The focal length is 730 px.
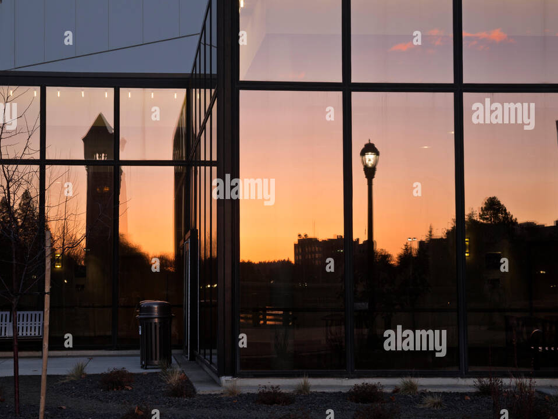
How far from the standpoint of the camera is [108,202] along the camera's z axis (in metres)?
15.1

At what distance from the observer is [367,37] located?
34.6ft

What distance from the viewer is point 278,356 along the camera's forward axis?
990 centimetres

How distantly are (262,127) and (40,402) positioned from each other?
4.82m

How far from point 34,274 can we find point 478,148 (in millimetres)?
9188

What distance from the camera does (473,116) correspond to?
1066cm

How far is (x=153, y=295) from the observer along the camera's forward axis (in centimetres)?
1499

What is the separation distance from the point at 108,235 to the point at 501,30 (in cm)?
860

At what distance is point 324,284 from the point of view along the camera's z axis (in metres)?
10.1

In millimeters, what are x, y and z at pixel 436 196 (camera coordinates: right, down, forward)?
(2235, -176, 10460)

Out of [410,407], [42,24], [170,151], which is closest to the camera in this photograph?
[410,407]

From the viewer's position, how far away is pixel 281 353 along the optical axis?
32.5ft

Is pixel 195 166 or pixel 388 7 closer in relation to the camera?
pixel 388 7

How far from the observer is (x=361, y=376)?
9.91 metres

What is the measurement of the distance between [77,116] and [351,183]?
7.32m

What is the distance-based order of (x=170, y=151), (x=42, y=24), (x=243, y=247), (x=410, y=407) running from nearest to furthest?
(x=410, y=407), (x=243, y=247), (x=170, y=151), (x=42, y=24)

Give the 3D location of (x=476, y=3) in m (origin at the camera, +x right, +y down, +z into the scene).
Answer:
(2.85, -2.98, 10.73)

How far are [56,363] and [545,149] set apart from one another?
9130 millimetres

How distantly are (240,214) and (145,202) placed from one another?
569 cm

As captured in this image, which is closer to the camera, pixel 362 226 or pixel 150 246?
pixel 362 226

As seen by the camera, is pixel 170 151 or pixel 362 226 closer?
pixel 362 226

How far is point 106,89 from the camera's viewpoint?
15258 millimetres

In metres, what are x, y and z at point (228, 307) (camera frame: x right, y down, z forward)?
(-0.68, 1.33, 9.84)
